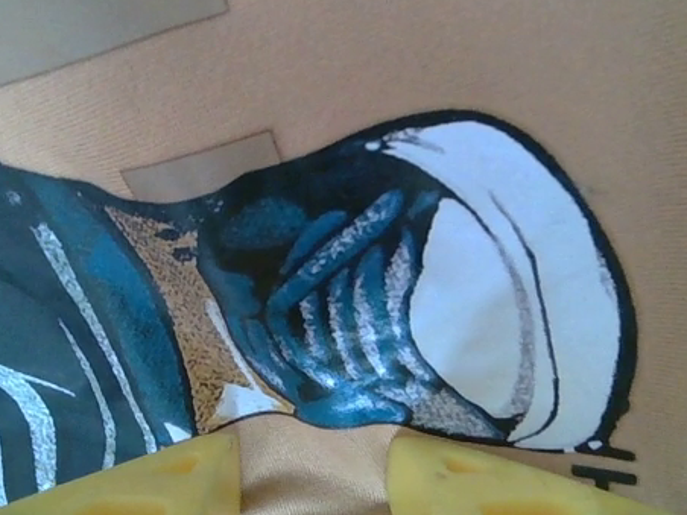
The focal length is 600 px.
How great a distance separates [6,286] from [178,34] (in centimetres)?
5.4

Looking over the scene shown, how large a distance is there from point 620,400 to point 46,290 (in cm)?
9.2

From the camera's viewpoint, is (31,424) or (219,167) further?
(31,424)

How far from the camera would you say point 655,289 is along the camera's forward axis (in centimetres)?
8.0

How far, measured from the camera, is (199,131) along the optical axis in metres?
0.080

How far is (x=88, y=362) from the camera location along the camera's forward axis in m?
0.102

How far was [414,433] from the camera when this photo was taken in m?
0.089

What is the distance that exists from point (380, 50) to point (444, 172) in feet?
0.057

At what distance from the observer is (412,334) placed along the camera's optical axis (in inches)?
3.47

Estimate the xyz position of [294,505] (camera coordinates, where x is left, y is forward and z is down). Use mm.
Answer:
(9, 104, 43)

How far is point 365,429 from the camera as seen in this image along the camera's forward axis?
97mm

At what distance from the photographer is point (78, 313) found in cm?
9.8

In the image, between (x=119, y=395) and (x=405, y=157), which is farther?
(x=119, y=395)

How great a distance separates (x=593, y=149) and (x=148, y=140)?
5.9 centimetres

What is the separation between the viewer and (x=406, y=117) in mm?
76

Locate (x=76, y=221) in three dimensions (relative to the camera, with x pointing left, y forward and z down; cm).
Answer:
(4.2, 9.0, -0.6)

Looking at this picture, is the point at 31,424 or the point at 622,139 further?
the point at 31,424

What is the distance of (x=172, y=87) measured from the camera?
0.078 meters

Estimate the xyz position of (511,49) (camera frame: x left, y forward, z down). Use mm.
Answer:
(-20, 70, -25)

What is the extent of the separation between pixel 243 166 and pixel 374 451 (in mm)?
51

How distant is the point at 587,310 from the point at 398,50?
0.142 feet
